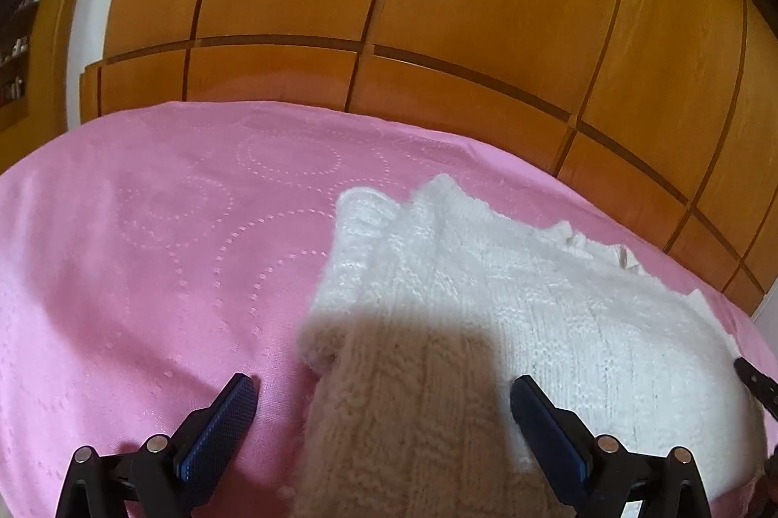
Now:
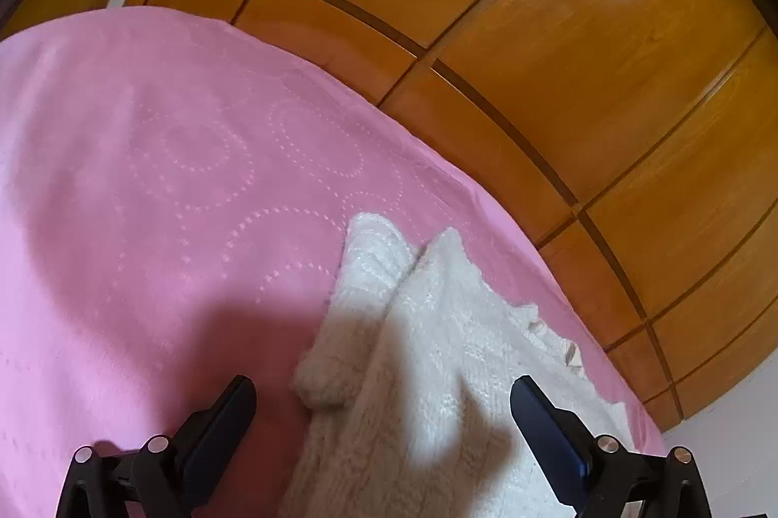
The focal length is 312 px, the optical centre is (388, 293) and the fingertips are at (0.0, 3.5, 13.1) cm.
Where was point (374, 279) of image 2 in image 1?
[362, 237]
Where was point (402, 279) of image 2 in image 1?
[388, 225]
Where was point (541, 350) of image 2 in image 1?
[586, 259]
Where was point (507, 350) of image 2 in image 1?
[538, 262]
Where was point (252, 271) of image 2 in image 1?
[245, 274]
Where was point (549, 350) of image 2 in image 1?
[597, 259]
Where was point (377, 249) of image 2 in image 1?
[361, 213]
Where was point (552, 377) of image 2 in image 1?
[605, 280]
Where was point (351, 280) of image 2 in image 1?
[338, 246]
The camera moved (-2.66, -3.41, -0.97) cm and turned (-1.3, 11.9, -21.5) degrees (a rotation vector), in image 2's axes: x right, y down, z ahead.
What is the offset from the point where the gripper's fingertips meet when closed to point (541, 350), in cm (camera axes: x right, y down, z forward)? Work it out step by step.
In image 1: (586, 259)
Lens distortion: large, but it mostly cancels out here
Without the rotation = (586, 259) rotated by (1.3, -11.9, 21.5) degrees = (506, 312)
Disparity in y = 312 - 350 = -38 px
Pixels from centre = 312 - 293 = 19 px
Depth = (focal length × move down - pixels from centre × move ahead) / disparity = (312 × (-3.41) - 19 × (-0.97)) / (-38) = (-1063.92 - (-18.43)) / (-38) = -1045.49 / (-38) = 27.5 cm
Right of the camera ≈ 15.1 cm
Down from the camera ≈ 5.6 cm
Offset = (right, down, depth) - fingertips = (15.1, 5.6, 27.5) - (0.0, 3.5, 13.1) = (15.1, 2.1, 14.4) cm
Between the fingers? no
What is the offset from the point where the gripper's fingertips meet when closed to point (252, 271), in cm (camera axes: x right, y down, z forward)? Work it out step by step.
In image 1: (245, 274)
Lens distortion: small
Without the rotation = (245, 274) rotated by (1.3, -11.9, 21.5) degrees = (179, 193)
Disparity in y = 193 - 271 = -78 px
Pixels from centre = 193 - 293 = -100 px
Depth = (focal length × move down - pixels from centre × move ahead) / disparity = (312 × (-3.41) - (-100) × (-0.97)) / (-78) = (-1063.92 - 97) / (-78) = -1160.92 / (-78) = 14.9 cm
Right of the camera ≈ -7.0 cm
Down from the camera ≈ -1.1 cm
Offset = (right, down, depth) - fingertips = (-7.0, -1.1, 14.9) - (0.0, 3.5, 13.1) = (-7.0, -4.6, 1.8) cm
Between the fingers? no
